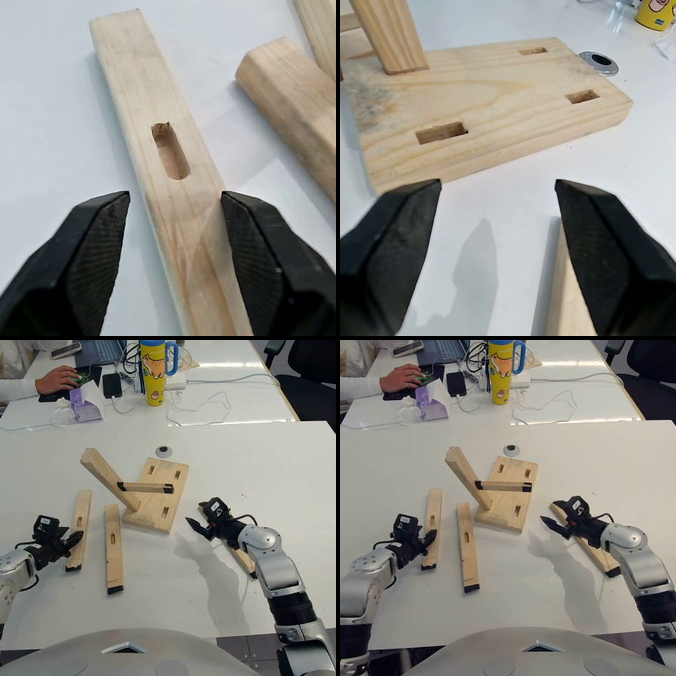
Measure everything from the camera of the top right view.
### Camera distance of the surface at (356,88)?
16.1 cm

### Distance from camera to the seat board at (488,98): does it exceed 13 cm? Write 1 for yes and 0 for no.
1

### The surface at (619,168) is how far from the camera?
19.6 cm

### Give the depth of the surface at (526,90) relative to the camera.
19.7 cm

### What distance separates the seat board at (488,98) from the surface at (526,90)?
3.8 cm

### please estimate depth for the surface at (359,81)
16.6 cm

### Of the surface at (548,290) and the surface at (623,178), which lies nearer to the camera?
the surface at (548,290)

